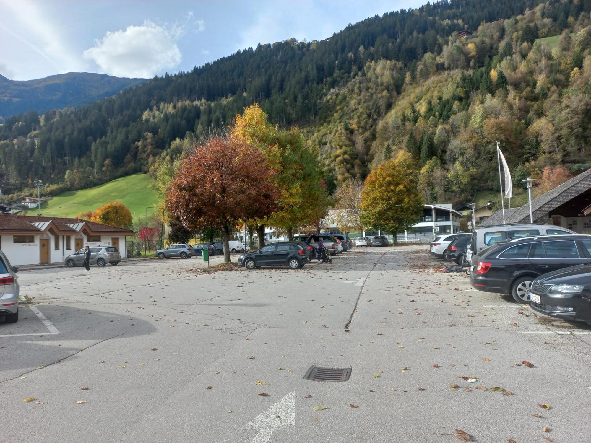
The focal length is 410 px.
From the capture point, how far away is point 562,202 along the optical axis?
82.7 feet

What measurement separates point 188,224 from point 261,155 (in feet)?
22.4

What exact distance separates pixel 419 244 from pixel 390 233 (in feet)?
21.5

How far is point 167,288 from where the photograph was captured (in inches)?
601

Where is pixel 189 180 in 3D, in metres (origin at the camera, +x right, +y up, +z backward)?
(-6.21, 2.44, -23.98)

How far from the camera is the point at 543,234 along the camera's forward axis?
13820mm

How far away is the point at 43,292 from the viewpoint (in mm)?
15492

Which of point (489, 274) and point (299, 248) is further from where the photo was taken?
point (299, 248)

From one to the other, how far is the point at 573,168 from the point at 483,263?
8371 centimetres

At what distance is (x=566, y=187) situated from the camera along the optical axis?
2859 centimetres

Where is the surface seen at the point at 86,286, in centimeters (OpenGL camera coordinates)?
(-873, -271, -1705)

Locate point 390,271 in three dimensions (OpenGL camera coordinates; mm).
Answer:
(4723, -2476, -20297)

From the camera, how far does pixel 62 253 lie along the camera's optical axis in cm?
3975

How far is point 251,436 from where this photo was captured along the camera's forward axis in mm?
3646

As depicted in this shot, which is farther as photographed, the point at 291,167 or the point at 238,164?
the point at 291,167

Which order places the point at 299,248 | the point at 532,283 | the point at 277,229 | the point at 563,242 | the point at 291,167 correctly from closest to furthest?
the point at 532,283 → the point at 563,242 → the point at 299,248 → the point at 291,167 → the point at 277,229

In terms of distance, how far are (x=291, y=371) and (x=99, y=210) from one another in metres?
81.6

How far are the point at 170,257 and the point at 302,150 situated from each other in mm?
21664

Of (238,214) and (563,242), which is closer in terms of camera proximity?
(563,242)

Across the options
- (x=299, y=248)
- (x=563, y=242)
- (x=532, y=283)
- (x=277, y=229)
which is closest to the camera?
(x=532, y=283)

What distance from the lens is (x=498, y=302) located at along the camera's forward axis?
10.4 metres

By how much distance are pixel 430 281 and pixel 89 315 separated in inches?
452

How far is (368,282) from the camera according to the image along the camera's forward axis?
15766 mm
